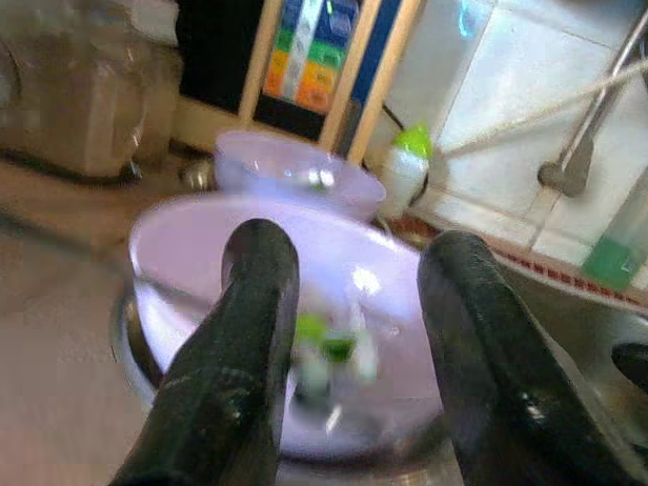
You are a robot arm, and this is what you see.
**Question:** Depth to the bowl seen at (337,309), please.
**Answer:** 226 mm

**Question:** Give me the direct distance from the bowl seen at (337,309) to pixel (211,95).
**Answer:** 285 mm

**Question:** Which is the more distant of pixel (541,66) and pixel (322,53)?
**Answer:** Pixel (541,66)

